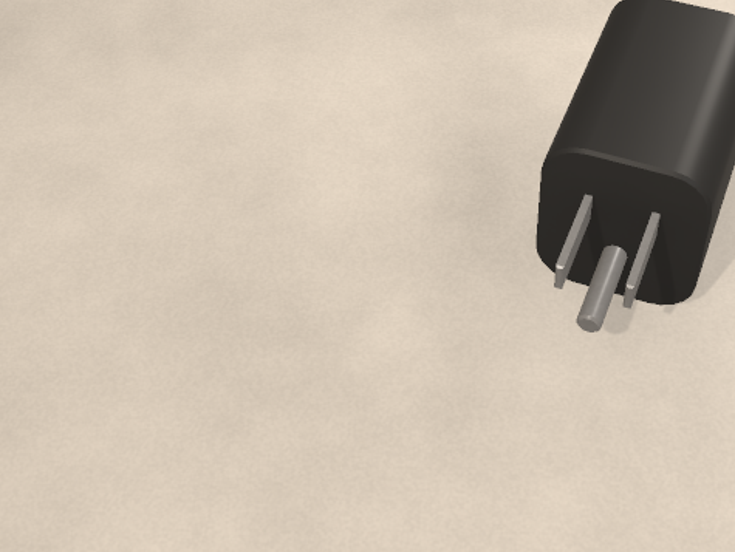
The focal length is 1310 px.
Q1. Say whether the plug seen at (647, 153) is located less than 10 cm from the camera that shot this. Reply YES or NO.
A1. NO.

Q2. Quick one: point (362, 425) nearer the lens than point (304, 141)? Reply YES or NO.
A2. YES.

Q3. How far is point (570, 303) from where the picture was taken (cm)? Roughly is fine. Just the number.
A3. 26

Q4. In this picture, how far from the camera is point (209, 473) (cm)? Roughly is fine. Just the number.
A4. 24

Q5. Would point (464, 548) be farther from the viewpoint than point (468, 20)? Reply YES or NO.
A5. NO.

